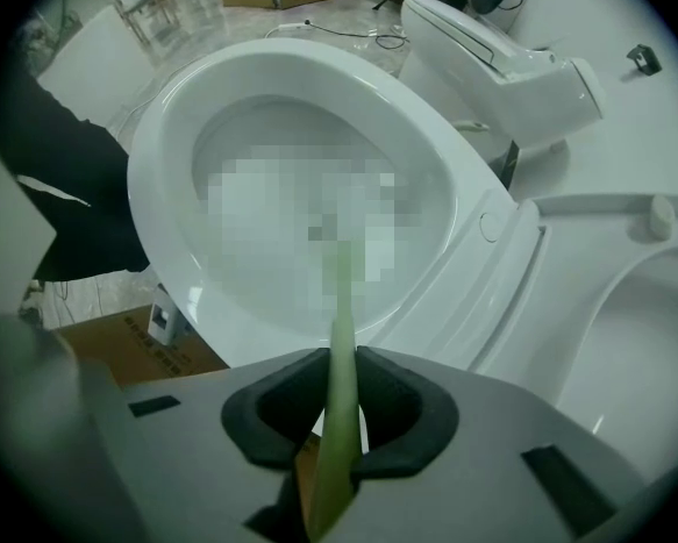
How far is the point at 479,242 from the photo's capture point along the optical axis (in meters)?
0.145

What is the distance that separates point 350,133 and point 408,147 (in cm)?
10.3

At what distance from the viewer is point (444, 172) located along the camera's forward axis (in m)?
0.161

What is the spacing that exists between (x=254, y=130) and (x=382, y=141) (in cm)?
22.6

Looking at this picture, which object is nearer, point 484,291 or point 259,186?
point 484,291

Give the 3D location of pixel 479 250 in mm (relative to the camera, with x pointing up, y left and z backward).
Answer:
(19, -140, -145)

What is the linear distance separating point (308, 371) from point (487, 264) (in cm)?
18.3

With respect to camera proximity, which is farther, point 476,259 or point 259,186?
point 259,186

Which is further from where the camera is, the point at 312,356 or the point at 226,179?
the point at 226,179

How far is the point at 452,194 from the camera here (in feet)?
0.525

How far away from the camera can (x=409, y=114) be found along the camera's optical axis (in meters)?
0.147

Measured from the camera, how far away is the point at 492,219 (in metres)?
0.146

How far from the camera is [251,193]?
27.7 centimetres

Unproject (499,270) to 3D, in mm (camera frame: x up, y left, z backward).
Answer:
(-1, -152, -130)

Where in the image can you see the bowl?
(161, 186)

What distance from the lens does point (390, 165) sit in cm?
24.0

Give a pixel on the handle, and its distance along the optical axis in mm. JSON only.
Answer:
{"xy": [337, 350], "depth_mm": 111}

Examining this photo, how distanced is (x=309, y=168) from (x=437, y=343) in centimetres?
33.4

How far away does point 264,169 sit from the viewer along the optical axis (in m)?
0.279
